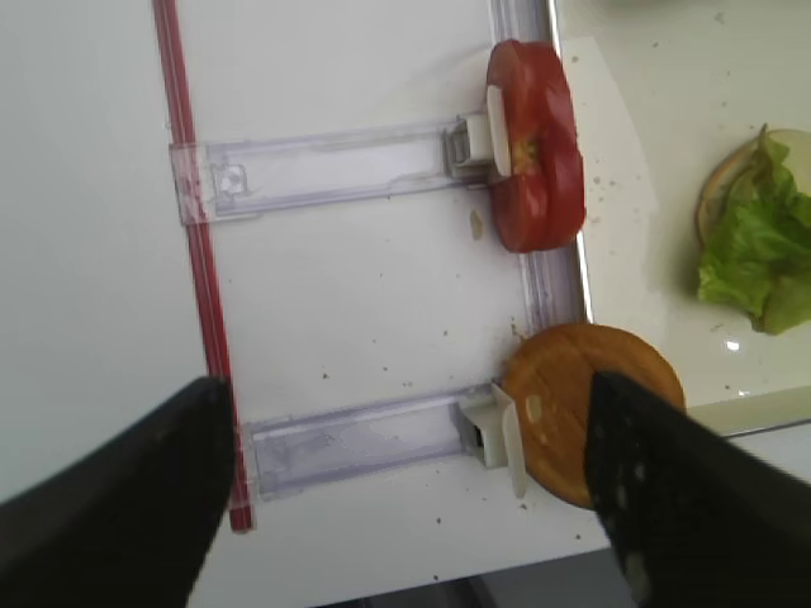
How much farther forward along the tool axis is the green lettuce leaf at (760, 247) than the fingertips?
[A] 348 millimetres
[B] 175 millimetres
[C] 490 millimetres
[D] 247 millimetres
Answer:
B
Should the hand be moved left or right to match up with the green lettuce leaf at (760, 247)?
[A] left
[B] right
Answer:
B
